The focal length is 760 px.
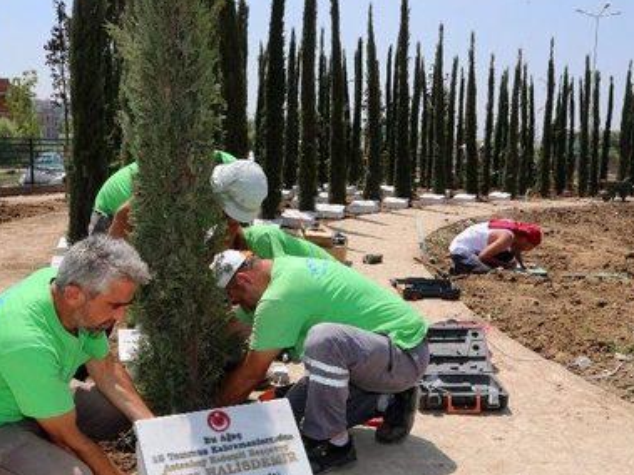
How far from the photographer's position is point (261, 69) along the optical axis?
2225 cm

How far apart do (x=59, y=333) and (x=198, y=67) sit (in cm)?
142

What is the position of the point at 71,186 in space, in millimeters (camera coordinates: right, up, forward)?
(-3243, 669, 10043)

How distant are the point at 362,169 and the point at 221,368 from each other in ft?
69.7

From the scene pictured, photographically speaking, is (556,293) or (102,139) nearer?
(556,293)

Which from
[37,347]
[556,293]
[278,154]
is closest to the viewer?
[37,347]

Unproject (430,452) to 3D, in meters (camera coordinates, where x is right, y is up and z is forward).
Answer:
(0.62, -1.17, 4.11)

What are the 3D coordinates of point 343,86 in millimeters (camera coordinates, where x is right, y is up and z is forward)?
(669, 3805, 19489)

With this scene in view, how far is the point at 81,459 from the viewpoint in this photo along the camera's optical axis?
3.06 metres

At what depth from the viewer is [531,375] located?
18.3ft

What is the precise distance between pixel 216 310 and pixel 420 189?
24.4m

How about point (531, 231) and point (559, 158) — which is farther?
point (559, 158)

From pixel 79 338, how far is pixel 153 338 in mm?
729

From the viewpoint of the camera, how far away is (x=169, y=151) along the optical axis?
3620 mm

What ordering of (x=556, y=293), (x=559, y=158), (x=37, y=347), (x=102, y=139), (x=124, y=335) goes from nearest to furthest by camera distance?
(x=37, y=347)
(x=124, y=335)
(x=556, y=293)
(x=102, y=139)
(x=559, y=158)

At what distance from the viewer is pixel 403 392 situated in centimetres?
416

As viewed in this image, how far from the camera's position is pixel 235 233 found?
4396 mm

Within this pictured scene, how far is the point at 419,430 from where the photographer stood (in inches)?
174

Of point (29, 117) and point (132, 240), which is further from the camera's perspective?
point (29, 117)

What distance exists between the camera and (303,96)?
1708cm

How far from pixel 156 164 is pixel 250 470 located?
4.89ft

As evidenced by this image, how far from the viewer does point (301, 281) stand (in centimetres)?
373

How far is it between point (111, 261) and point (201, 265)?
0.93 m
